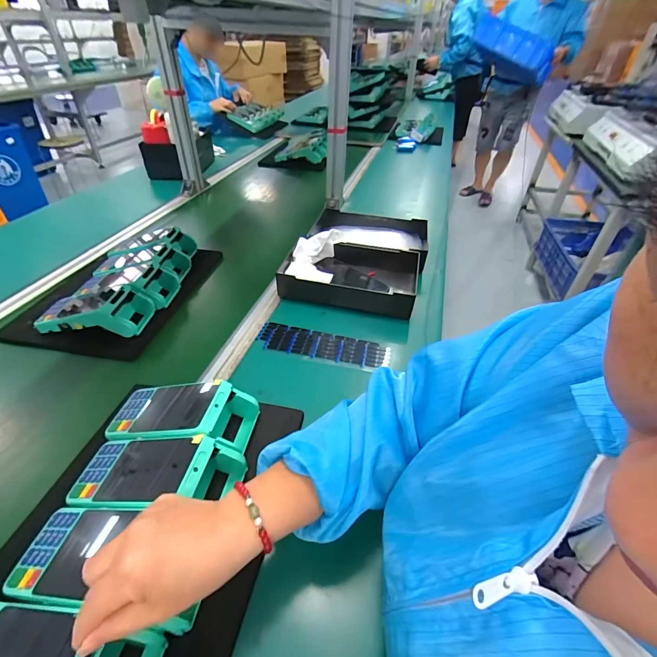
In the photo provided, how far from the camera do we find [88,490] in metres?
0.367

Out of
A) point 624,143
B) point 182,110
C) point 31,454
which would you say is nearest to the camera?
point 31,454

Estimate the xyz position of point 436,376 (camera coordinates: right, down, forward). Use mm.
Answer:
(91, 40, 301)

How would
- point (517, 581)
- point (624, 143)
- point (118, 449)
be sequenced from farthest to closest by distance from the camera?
point (624, 143) > point (118, 449) > point (517, 581)

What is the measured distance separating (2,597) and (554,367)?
0.468 m

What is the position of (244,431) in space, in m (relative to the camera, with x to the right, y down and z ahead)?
(-0.104, 0.128, 0.440)

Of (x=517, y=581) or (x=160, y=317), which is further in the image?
(x=160, y=317)

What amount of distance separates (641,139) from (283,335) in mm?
1674

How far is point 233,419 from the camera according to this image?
45.9cm

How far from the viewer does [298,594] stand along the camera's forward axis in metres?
0.333

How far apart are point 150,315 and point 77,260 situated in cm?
34.3

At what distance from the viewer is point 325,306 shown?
65.8 cm

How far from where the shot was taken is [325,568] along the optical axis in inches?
13.68

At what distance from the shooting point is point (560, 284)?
5.721 feet

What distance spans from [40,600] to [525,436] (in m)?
0.402

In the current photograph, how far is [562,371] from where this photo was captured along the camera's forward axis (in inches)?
8.00

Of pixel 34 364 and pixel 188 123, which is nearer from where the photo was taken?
pixel 34 364

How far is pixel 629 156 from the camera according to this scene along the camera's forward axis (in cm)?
136.2

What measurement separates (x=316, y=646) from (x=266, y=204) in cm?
127.3

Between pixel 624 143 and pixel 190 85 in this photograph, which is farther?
pixel 190 85

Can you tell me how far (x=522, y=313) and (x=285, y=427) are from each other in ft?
1.006

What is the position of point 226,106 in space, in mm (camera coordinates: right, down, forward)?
(-474, -1026, 1642)

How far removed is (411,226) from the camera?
85.2 cm
